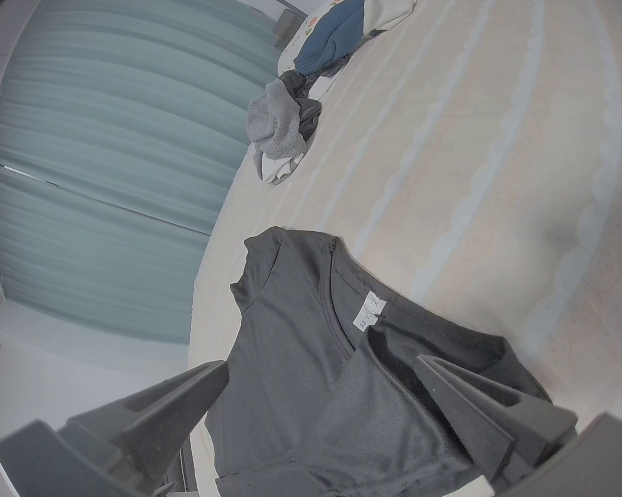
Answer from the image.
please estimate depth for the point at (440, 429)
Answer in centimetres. 8
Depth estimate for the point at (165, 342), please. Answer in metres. 2.09
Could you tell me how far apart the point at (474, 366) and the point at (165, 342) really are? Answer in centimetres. 299
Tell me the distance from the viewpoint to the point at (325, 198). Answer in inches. 11
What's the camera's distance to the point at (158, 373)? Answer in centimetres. 179
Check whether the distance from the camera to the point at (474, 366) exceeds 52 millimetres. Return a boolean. true
